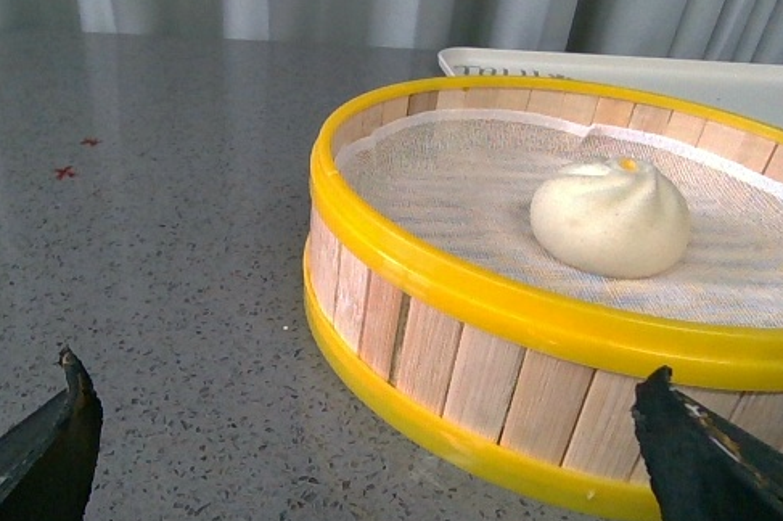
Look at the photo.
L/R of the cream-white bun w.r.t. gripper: Right
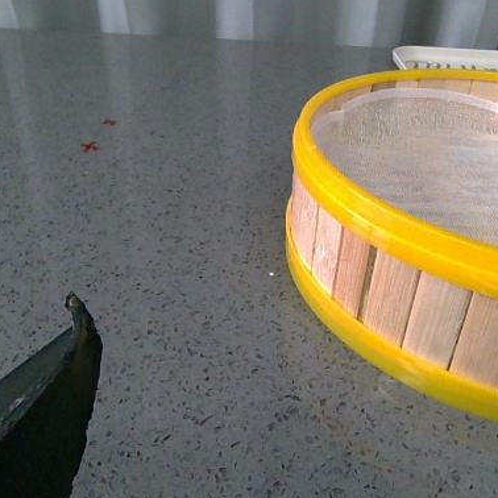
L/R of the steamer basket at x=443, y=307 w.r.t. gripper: Right
